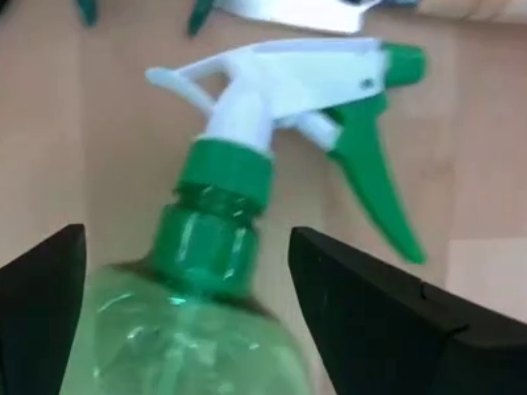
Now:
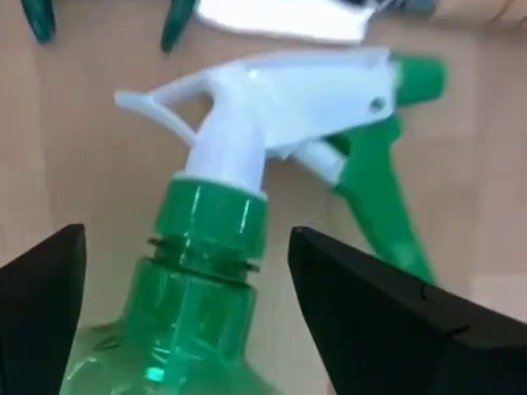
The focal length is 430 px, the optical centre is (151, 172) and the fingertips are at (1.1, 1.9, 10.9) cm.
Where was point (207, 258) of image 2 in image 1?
[221, 206]
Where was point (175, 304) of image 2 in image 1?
[193, 244]
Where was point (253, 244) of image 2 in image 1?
[260, 194]
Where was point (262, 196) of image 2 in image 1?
[269, 155]
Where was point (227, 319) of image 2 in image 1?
[237, 256]
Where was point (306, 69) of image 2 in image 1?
[308, 53]
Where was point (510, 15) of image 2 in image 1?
[479, 13]
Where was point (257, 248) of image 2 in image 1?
[263, 197]
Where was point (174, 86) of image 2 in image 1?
[198, 65]
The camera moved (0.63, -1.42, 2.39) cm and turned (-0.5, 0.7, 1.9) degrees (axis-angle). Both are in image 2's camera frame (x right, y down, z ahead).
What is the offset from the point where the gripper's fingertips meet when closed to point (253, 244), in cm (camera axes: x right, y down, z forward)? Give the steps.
Same point in image 1: (260, 194)
Lens distortion: small
With the camera's turn undone = (260, 194) rotated by (0.5, -0.7, -1.9) degrees = (255, 187)
Parallax in y = 187 - 244 = -57 px
Pixels from centre = 187 - 172 = 15 px
Depth = (focal length * move down - pixels from centre * move ahead) / parallax = (430 * (-1.42) - 15 * 2.39) / (-57) = (-610.6 - 35.85) / (-57) = -646.45 / (-57) = 11.3 cm
Right of the camera = (x - centre x) * depth / focal length = (253 - 151) * 11.3 / 430 = 2.7 cm
Down from the camera = (y - centre y) * depth / focal length = (244 - 172) * 11.3 / 430 = 1.9 cm
From the fingertips = (right, down, depth) - fingertips = (2.7, 1.9, 11.3) - (1.1, 1.9, 10.9) = (1.6, 0.0, 0.4) cm
Is that point where the fingertips would close? yes
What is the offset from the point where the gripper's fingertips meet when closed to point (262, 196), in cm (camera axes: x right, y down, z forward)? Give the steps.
Same point in image 1: (269, 155)
Lens distortion: small
With the camera's turn undone = (269, 155) rotated by (0.5, -0.7, -1.9) degrees = (263, 147)
Parallax in y = 147 - 196 = -49 px
Pixels from centre = 147 - 172 = -25 px
Depth = (focal length * move down - pixels from centre * move ahead) / parallax = (430 * (-1.42) - (-25) * 2.39) / (-49) = (-610.6 - (-59.75)) / (-49) = -550.85 / (-49) = 11.2 cm
Right of the camera = (x - centre x) * depth / focal length = (262 - 151) * 11.2 / 430 = 2.9 cm
Down from the camera = (y - centre y) * depth / focal length = (196 - 172) * 11.2 / 430 = 0.6 cm
From the fingertips = (right, down, depth) - fingertips = (2.9, 0.6, 11.2) - (1.1, 1.9, 10.9) = (1.8, -1.3, 0.3) cm
Is that point where the fingertips would close? maybe
